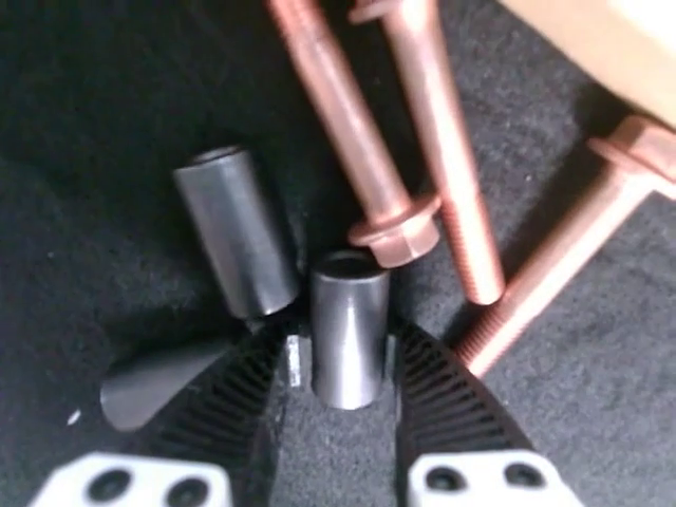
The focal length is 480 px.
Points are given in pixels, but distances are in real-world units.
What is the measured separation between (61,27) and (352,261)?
0.269 ft

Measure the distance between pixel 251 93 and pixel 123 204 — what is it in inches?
1.68

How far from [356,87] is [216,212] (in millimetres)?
40

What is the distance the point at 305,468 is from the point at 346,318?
6.5cm

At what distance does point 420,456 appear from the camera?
0.08 m

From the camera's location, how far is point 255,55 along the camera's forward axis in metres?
0.11

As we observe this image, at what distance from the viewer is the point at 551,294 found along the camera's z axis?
120mm

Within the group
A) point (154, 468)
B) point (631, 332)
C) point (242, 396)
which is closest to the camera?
point (154, 468)

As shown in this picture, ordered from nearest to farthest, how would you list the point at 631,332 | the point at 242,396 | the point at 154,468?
the point at 154,468, the point at 242,396, the point at 631,332

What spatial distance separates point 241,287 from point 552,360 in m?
0.09

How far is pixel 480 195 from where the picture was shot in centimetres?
11.1

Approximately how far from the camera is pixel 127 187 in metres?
0.12

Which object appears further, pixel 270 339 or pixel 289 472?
pixel 289 472

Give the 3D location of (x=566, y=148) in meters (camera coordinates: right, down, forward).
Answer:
(0.054, -0.023, 0.111)

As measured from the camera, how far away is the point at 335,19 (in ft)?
0.34

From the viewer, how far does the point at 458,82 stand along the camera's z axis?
0.11 m

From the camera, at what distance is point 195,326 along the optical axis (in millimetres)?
131

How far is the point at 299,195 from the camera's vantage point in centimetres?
11.7

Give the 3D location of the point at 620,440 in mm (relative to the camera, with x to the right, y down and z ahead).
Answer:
(83, 56, 139)

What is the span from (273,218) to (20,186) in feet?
0.21

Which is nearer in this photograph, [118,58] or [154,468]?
[154,468]

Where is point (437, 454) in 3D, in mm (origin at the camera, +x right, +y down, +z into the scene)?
(17, 34, 78)
